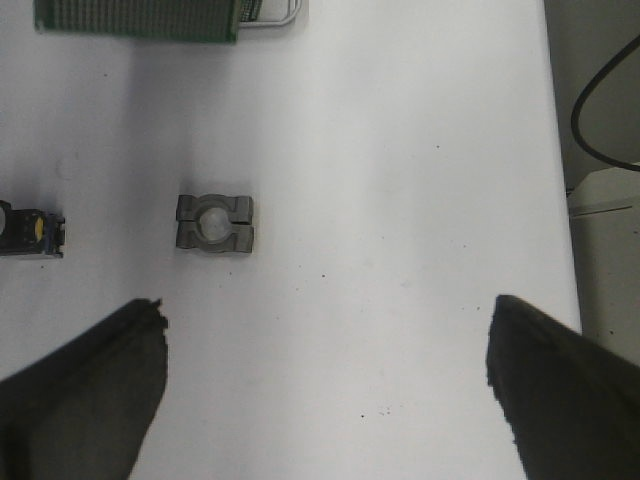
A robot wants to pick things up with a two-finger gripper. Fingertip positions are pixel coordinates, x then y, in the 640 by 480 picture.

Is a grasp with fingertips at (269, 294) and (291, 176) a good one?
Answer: No

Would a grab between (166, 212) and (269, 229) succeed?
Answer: Yes

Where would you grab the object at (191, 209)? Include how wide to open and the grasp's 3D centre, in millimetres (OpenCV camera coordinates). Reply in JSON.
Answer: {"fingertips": [[212, 268], [222, 181]], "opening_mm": 62, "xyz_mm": [-72, 5, 344]}

